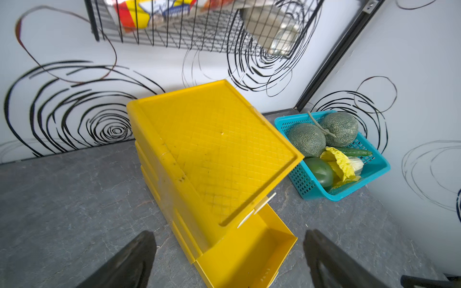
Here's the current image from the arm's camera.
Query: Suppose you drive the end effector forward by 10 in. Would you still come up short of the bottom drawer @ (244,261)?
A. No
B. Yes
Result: A
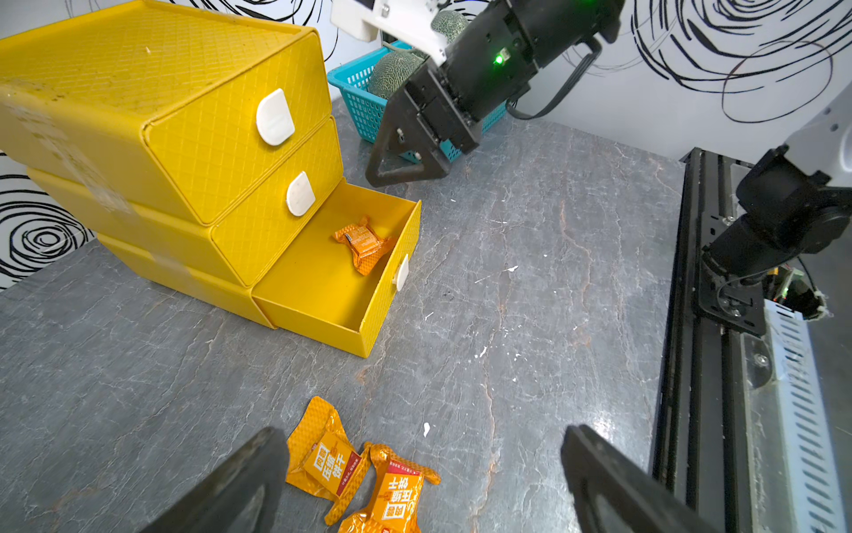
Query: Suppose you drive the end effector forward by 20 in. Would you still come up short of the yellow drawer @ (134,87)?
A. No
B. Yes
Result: A
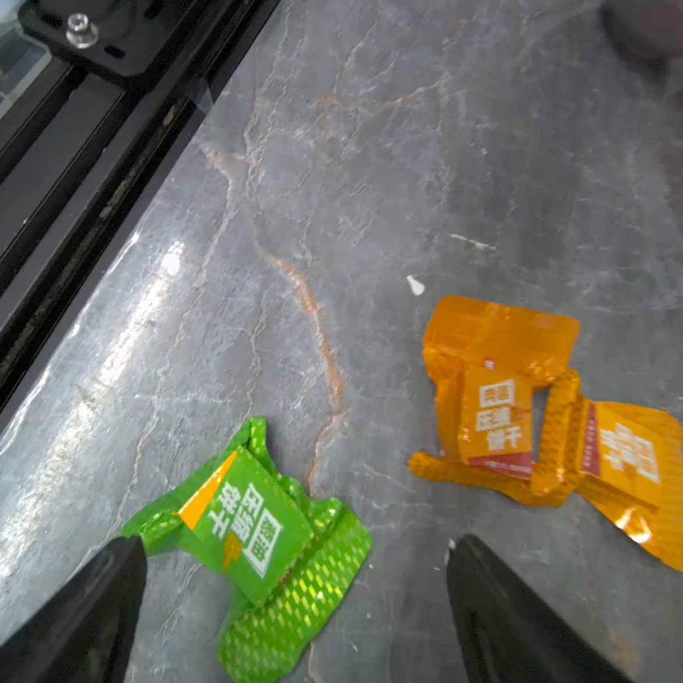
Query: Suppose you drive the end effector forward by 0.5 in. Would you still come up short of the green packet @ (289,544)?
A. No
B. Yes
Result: B
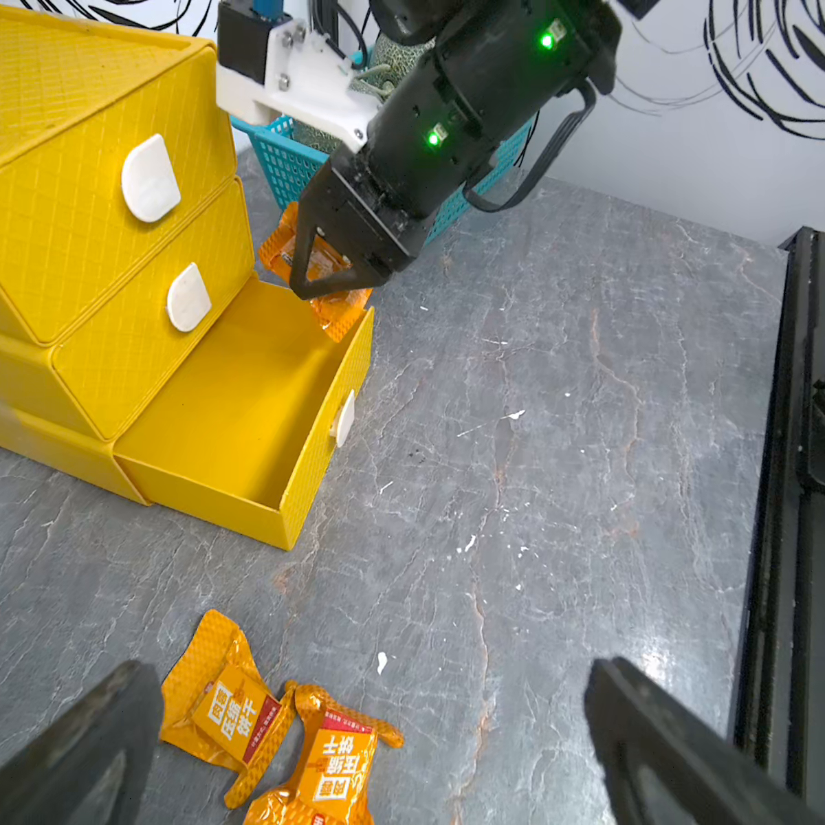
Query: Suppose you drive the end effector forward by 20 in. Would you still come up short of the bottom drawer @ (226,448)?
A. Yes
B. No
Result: B
